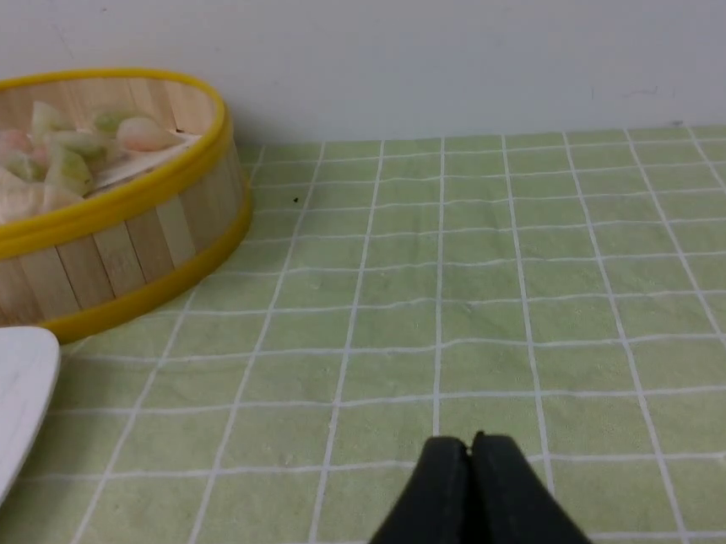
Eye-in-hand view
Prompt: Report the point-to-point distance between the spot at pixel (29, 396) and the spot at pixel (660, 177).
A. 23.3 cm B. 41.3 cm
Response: B

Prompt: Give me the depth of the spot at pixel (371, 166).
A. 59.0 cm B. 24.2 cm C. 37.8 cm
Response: A

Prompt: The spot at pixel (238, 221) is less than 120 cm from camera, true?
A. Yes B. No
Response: A

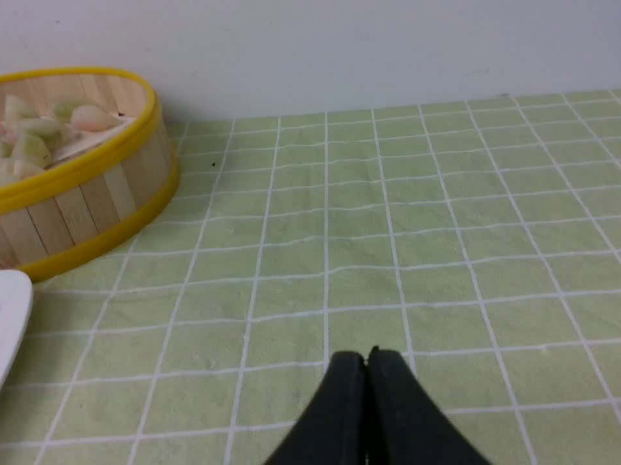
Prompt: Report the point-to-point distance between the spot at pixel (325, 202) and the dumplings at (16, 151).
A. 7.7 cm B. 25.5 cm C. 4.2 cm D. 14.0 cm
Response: B

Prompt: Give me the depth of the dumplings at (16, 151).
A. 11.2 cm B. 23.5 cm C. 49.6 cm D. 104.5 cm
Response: C

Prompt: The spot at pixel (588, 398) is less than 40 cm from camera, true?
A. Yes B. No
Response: A

